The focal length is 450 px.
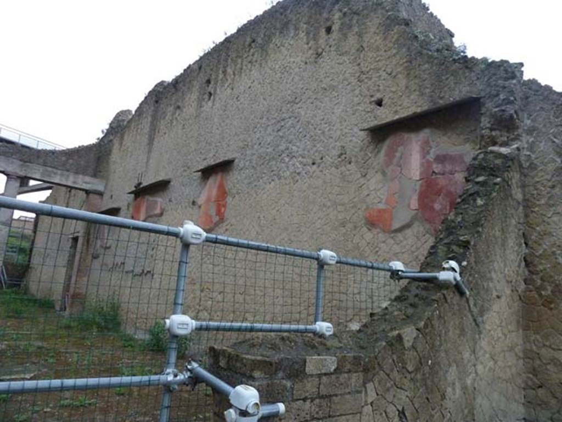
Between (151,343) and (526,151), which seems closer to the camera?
(526,151)

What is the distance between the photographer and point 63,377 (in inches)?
182

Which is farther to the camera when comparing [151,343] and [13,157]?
[13,157]

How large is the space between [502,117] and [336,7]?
2.87m

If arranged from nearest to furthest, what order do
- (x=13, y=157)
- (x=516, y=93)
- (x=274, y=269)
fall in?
(x=516, y=93) < (x=274, y=269) < (x=13, y=157)

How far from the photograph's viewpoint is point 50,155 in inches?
482

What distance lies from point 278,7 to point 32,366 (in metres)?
5.94

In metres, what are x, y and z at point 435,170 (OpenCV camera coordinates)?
(1.45, -0.38, 4.17)

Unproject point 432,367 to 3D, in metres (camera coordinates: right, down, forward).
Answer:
(0.94, 0.97, 2.76)

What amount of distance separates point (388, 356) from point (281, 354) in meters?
0.72

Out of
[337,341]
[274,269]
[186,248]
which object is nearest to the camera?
[186,248]

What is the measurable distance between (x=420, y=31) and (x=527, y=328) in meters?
3.09

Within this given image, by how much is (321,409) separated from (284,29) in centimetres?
574

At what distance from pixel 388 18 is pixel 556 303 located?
3.32 metres

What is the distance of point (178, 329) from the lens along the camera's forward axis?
78.6 inches

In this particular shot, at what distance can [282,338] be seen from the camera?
2.35 m

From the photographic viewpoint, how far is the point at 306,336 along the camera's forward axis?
2482 millimetres

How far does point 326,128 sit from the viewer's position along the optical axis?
5445mm

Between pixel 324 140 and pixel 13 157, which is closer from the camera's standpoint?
pixel 324 140

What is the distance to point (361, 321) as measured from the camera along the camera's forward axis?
173 inches

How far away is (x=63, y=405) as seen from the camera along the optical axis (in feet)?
13.2

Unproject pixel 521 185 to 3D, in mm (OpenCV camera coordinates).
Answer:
(2109, -227, 3910)

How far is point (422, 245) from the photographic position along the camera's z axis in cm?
409
